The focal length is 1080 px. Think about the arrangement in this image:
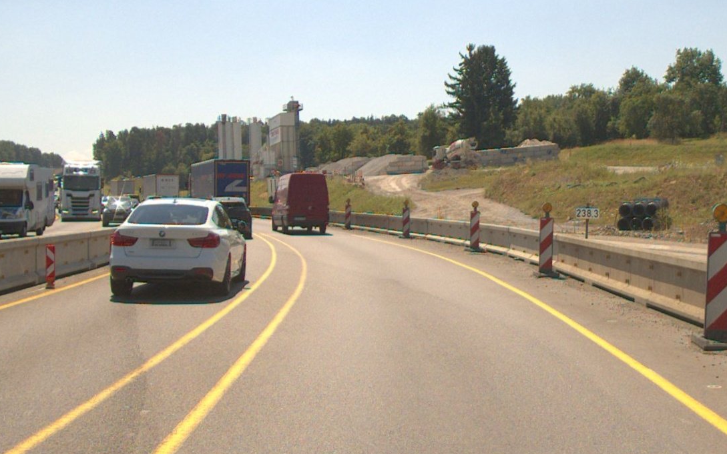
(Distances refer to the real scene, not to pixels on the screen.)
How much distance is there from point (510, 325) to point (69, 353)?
5.23 metres

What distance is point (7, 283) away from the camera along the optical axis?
17.9m

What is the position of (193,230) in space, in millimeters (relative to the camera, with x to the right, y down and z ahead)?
(-2448, 46, 15875)

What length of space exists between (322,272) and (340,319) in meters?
8.96

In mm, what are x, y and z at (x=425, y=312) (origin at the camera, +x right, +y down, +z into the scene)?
(851, 1118, 14792)

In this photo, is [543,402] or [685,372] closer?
[543,402]

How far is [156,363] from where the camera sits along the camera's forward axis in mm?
10227

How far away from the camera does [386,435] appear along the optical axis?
7219 millimetres

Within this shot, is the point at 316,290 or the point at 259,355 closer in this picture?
the point at 259,355

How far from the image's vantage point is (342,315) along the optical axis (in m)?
14.3

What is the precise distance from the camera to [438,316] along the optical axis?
14309 mm

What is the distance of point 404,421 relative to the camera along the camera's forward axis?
7.46 metres

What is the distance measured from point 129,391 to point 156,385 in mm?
302

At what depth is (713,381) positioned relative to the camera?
357 inches

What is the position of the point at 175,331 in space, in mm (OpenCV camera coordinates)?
(-2141, 1132, 12512)

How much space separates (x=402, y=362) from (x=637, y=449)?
382 centimetres

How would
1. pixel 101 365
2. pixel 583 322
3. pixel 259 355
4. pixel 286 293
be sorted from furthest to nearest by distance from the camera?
pixel 286 293
pixel 583 322
pixel 259 355
pixel 101 365

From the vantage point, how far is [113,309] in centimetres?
1521

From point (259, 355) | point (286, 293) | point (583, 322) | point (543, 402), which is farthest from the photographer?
point (286, 293)

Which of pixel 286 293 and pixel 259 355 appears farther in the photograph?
pixel 286 293

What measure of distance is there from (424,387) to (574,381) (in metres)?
1.32

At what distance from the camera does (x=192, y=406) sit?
8.00m

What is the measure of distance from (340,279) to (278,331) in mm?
8204
